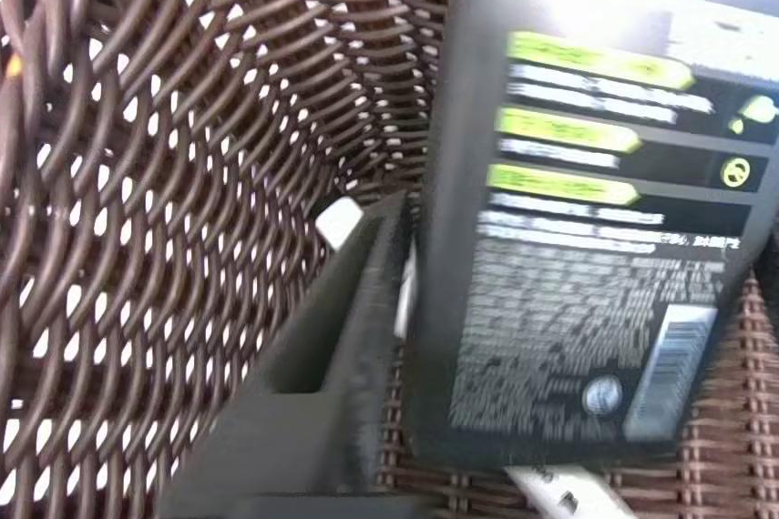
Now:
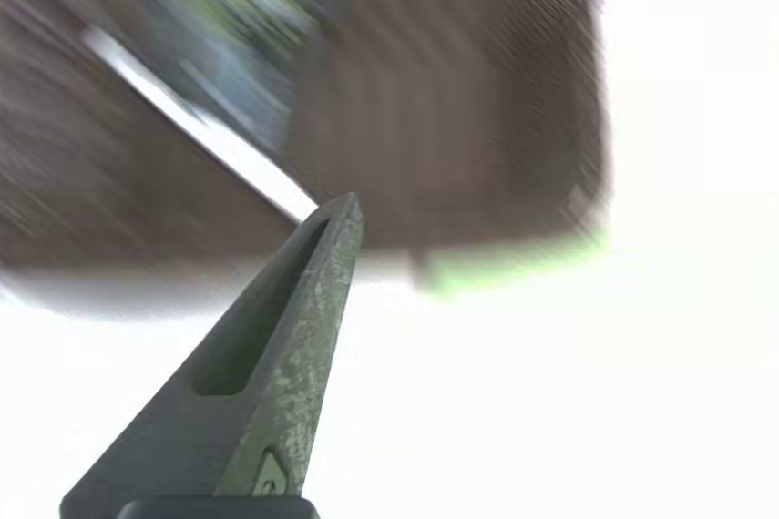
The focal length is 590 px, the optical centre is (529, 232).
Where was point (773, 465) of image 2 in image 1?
out of view
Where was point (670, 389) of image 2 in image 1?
out of view
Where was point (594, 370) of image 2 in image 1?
out of view
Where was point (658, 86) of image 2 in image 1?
out of view
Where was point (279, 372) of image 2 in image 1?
on the gripper
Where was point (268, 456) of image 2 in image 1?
on the gripper
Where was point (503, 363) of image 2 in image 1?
out of view
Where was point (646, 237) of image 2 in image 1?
out of view
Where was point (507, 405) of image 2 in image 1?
out of view
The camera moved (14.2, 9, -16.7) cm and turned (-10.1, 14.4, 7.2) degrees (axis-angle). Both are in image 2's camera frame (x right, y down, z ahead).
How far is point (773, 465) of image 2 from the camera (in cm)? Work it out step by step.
Same point in image 1: out of view, so can't triangulate
Depth by eye ≈ 37.0 cm
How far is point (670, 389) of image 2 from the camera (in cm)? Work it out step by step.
Same point in image 1: out of view, so can't triangulate
Depth by eye ≈ 36.8 cm
